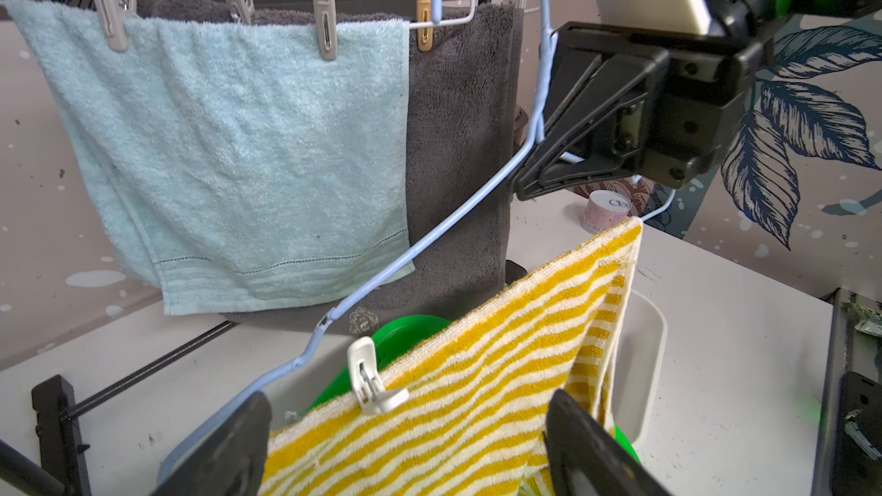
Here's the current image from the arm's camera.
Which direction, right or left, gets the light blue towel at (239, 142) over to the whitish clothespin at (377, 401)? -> Right.
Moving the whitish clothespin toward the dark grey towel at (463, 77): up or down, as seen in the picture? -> Up.
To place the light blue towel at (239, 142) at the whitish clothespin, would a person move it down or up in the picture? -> Down.
